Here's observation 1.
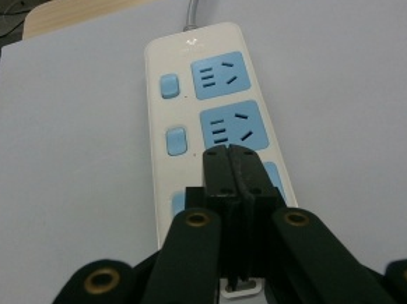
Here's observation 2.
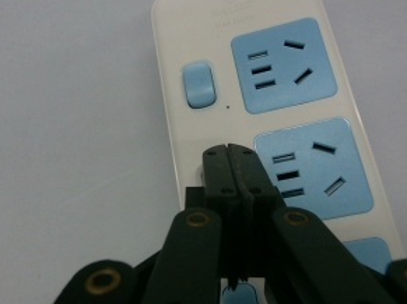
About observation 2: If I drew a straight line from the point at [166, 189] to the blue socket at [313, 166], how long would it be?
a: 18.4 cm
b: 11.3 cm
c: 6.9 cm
c
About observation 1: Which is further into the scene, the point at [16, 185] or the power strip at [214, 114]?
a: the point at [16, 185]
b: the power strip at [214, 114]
a
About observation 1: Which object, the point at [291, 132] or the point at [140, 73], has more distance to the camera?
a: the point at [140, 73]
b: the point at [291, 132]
a
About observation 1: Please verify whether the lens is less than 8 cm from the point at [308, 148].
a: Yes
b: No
b
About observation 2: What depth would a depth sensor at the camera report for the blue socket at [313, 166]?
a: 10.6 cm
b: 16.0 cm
a
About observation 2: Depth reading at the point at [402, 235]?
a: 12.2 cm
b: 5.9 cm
a
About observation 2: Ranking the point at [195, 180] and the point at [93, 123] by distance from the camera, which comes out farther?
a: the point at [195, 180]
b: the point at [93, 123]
b
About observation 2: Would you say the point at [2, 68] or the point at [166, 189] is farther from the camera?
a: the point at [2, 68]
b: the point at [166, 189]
a
